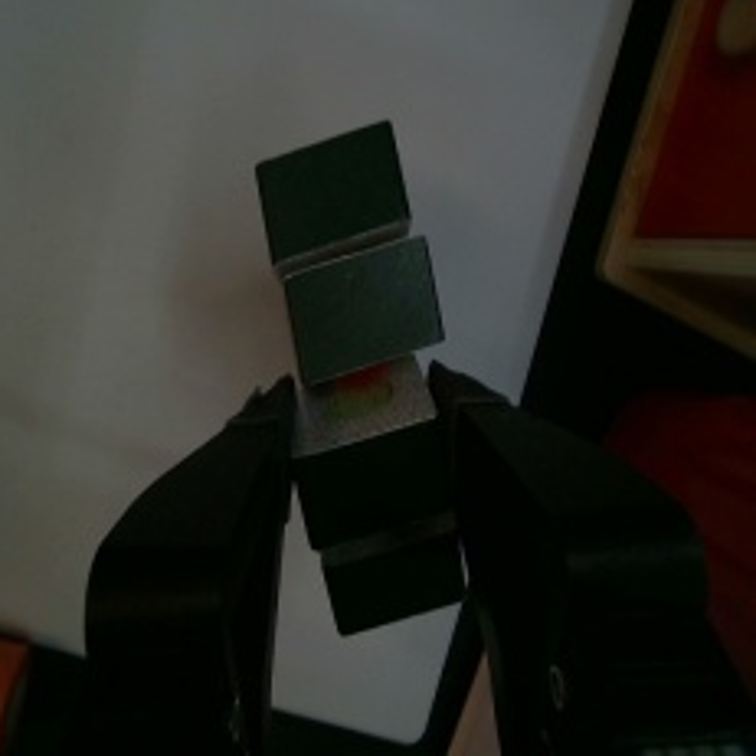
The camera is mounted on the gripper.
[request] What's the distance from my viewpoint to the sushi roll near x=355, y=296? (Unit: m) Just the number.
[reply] 0.113
